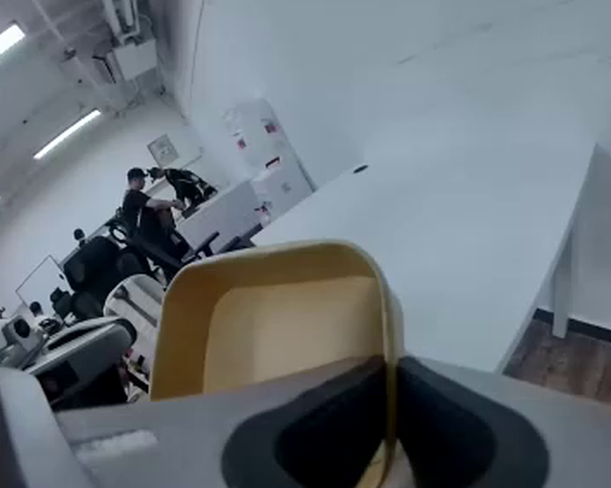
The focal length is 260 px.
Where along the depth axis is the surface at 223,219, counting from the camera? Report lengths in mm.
Around 3107 mm.
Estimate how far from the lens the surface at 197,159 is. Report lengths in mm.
Estimated at 5067 mm.
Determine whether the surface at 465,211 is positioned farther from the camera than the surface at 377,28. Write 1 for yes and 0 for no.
0
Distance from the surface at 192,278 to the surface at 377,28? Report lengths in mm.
904 mm or so.
